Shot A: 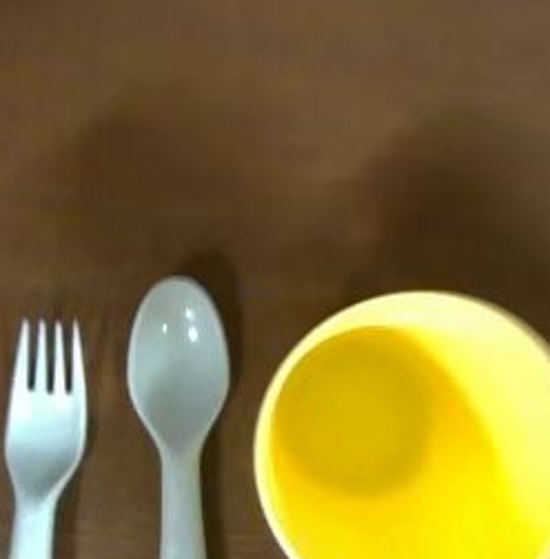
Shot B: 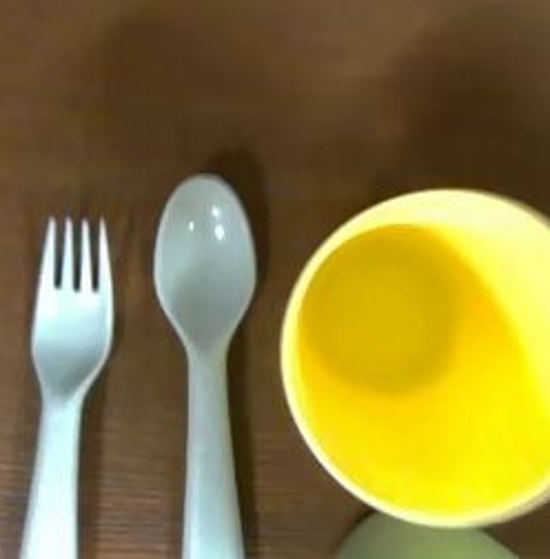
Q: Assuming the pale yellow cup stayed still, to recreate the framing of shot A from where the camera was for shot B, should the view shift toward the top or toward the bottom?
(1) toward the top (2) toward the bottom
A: (1)
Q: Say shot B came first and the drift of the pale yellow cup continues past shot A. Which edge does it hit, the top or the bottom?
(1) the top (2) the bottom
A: (2)
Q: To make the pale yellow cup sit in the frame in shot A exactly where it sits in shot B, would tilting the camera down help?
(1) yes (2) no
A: (1)
